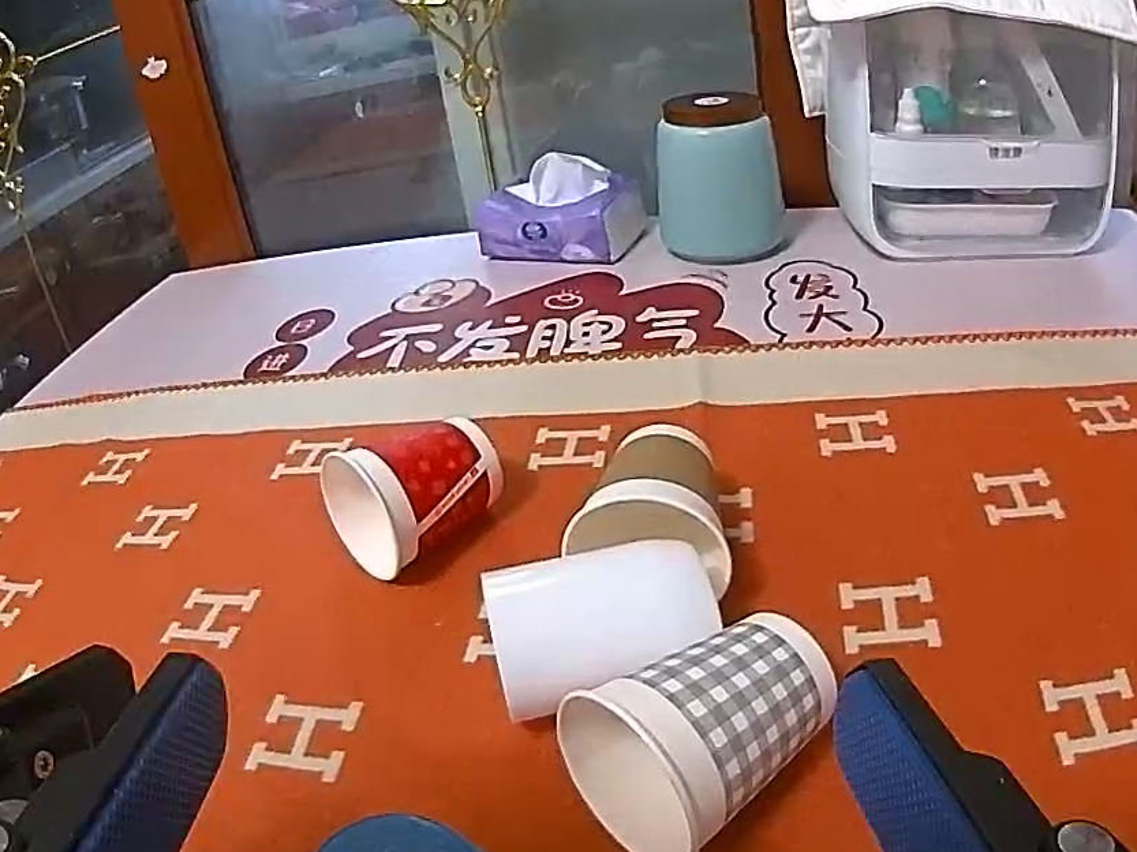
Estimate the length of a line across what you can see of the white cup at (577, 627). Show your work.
Physical span ≈ 9.1 cm
Opposite edges: (493, 651), (713, 591)
Apparent span = √((713 − 493)² + (651 − 591)²) = 228 px
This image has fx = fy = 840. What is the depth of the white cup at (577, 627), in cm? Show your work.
Depth = focal length × physical span / apparent span = 840 × 9.1 / 228 = 33.5 cm
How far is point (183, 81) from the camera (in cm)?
83.4
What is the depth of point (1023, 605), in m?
0.342
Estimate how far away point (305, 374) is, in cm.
65.4
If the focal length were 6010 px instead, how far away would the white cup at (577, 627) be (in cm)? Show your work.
Depth = focal length × physical span / apparent span = 6010 × 9.1 / 228 = 239.9 cm
